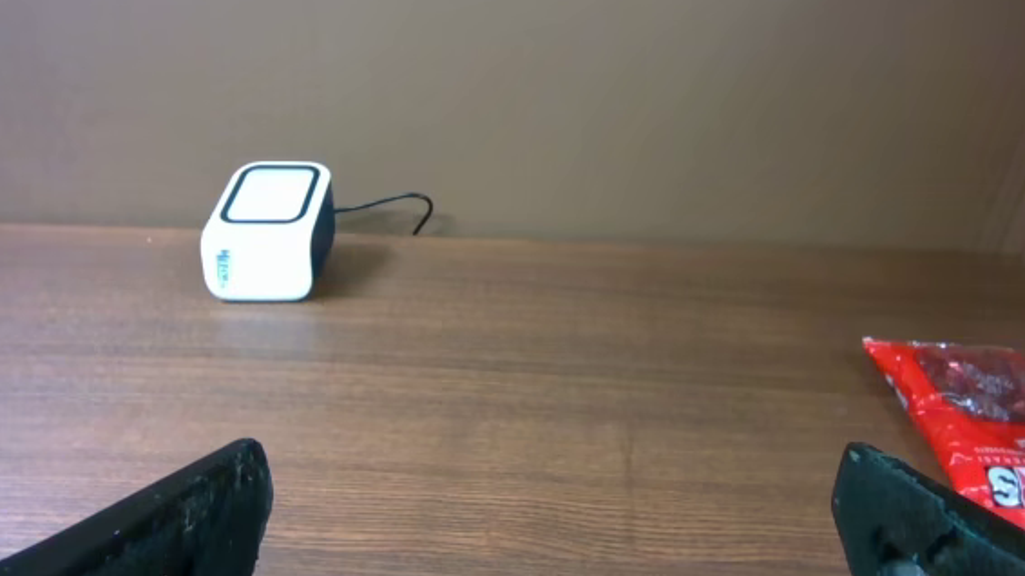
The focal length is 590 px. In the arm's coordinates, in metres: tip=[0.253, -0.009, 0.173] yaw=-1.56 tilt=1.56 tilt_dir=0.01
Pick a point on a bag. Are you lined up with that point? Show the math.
Bag: pixel (982, 403)
Spot straight below the gripper: below the image
Offset right in the image ≈ 0.276 m
Offset up in the image ≈ 0.220 m
Image right, in the arm's axes = (cos(yaw), sin(yaw)) = (cos(-1.56), sin(-1.56)) = (0.011, -1.000)
Image up, in the arm's axes = (-sin(yaw), cos(yaw)) = (1.000, 0.011)
Move = offset right × image right + offset up × image up = 0.276 × (0.011, -1.000) + 0.220 × (1.000, 0.011) = (0.223, -0.274) m
Target = tip + move = (0.253, -0.009) + (0.223, -0.274) = (0.476, -0.283) m
Length of the move = √(0.223² + (-0.274)²) = 0.353 m
Lined up (within 0.02 m)? 0.353 ≥ 0.02, so no
